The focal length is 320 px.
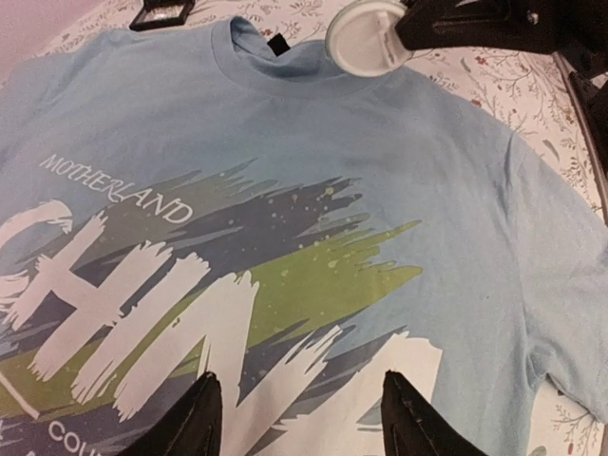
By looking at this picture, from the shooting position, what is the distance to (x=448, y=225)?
0.196 meters

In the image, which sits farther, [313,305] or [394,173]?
[394,173]

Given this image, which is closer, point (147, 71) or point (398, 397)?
point (398, 397)

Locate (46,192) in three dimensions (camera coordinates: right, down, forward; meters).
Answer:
(-0.196, -0.024, 0.195)

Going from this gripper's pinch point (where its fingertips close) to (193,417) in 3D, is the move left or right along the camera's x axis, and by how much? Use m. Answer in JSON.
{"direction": "left", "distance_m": 0.027}

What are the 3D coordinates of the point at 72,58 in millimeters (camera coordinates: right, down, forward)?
(-267, -193, 279)

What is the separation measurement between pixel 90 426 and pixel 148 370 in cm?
5.2

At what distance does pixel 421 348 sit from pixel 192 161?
0.609ft

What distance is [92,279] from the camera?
0.550ft

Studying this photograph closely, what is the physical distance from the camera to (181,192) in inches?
7.85

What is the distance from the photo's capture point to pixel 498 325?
0.165 metres

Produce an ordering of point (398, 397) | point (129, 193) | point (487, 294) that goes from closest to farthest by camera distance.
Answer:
point (398, 397)
point (487, 294)
point (129, 193)

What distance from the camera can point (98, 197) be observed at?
195mm

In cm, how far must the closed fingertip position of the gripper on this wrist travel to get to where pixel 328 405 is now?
6.6

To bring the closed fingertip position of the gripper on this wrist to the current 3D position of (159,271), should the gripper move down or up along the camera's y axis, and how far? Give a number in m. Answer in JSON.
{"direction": "up", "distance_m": 0.024}

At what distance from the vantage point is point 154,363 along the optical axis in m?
0.149

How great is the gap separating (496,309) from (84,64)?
44.0 centimetres

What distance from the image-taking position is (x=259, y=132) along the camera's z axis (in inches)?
8.86

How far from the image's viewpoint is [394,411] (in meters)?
0.078

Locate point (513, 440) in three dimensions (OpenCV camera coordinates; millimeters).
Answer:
(123, 126, 131)

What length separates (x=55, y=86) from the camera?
0.845ft

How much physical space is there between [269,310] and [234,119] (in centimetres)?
14.3

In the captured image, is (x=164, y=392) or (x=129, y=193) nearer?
(x=164, y=392)

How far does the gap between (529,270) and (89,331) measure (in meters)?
0.282

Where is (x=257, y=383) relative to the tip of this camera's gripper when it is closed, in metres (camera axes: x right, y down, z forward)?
(-0.022, 0.029, 0.055)

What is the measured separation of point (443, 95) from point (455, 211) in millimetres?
109

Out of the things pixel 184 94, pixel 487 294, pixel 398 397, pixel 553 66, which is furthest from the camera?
pixel 553 66
